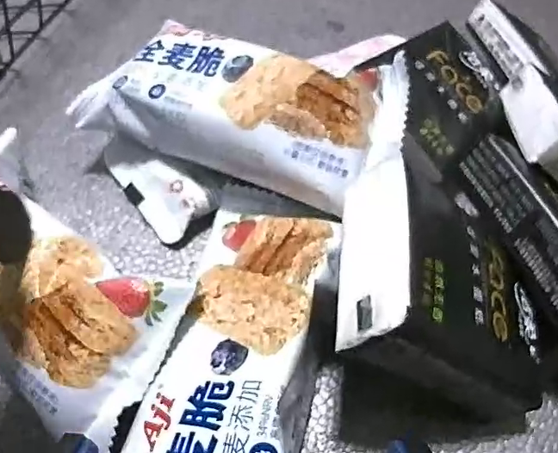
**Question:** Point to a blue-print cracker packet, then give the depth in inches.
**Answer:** (217, 450), 4 in

